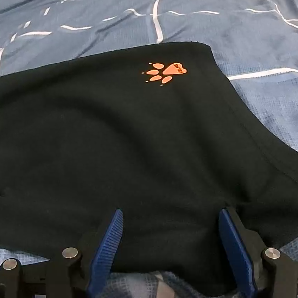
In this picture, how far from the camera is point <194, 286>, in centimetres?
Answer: It's about 8.3 centimetres away.
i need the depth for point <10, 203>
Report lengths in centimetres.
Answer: Its depth is about 12.3 centimetres.
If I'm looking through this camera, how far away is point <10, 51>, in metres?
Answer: Roughly 0.330 metres from the viewpoint.
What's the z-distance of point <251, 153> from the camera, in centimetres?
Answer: It's about 12.6 centimetres away.
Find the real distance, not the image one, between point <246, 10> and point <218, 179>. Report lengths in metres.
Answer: It comes to 0.462 metres.
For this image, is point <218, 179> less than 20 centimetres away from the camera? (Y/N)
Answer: Y
